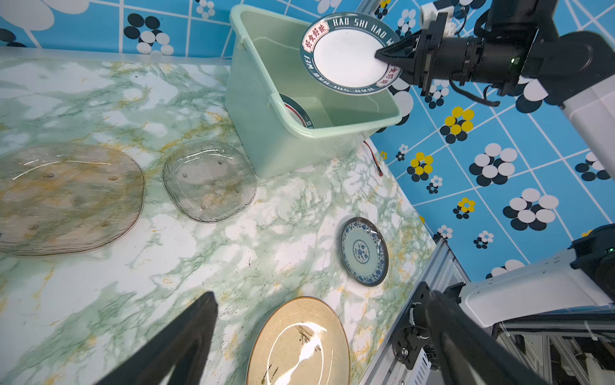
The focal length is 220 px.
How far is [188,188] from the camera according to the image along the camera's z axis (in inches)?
14.94

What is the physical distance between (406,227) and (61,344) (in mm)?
729

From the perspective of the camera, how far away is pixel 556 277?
304mm

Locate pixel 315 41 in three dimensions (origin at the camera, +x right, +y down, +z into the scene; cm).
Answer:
(-0.4, -23.4, 38.6)

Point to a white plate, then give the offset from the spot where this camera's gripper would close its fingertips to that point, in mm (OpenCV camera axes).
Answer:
(346, 54), offset (51, -264, 291)

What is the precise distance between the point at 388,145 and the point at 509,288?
0.53 metres

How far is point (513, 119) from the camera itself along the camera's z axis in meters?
0.56

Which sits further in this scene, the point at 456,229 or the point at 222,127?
the point at 456,229

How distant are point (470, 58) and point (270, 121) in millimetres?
308

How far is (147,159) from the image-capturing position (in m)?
0.36

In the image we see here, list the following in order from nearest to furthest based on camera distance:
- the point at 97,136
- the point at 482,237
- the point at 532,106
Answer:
1. the point at 97,136
2. the point at 532,106
3. the point at 482,237

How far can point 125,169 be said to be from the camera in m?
0.34

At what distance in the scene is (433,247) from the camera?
0.72 metres

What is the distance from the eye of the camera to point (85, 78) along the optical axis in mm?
363

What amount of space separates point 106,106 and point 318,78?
36.2 cm

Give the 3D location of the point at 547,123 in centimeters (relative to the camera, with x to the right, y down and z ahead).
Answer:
(55.7, -13.0, 52.1)

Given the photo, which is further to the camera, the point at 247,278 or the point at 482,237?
the point at 482,237

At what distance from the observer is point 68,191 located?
29.4cm

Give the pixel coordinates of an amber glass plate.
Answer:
[67, 196]
